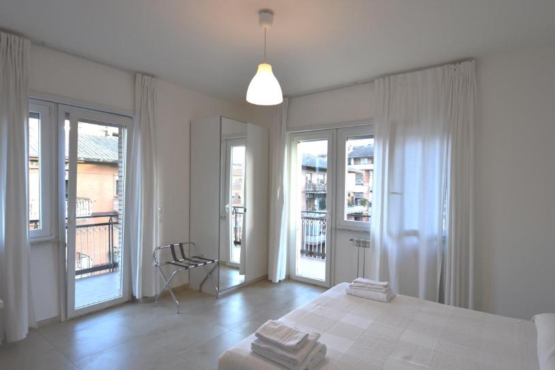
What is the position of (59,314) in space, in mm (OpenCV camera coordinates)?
(-2258, 1352, 3236)

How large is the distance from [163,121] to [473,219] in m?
3.77

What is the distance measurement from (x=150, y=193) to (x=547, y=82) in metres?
4.23

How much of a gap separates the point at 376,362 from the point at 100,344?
8.19ft

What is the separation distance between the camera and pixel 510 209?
2905 mm

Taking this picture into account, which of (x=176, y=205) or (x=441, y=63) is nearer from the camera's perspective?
(x=441, y=63)

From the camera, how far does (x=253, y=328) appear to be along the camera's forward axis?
3.06 metres

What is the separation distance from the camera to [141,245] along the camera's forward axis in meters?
3.73

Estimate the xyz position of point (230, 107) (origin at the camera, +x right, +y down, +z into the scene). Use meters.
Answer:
(-0.73, -1.22, 5.02)

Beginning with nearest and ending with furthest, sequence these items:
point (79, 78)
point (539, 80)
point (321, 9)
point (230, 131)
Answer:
point (321, 9) → point (539, 80) → point (79, 78) → point (230, 131)

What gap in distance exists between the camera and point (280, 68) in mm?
3559

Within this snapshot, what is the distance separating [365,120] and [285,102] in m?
1.25

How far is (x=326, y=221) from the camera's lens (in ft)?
14.3

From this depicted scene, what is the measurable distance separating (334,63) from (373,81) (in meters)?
0.71

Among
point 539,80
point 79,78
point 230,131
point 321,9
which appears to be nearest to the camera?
point 321,9

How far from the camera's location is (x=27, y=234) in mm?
2876

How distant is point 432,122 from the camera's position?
331 cm

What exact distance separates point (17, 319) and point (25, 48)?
7.92 ft

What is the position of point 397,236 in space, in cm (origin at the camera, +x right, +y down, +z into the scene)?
(138, 60, 348)

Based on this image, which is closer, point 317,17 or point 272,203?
point 317,17

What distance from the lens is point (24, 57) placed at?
2928mm

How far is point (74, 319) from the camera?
327 centimetres

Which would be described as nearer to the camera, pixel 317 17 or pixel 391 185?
pixel 317 17
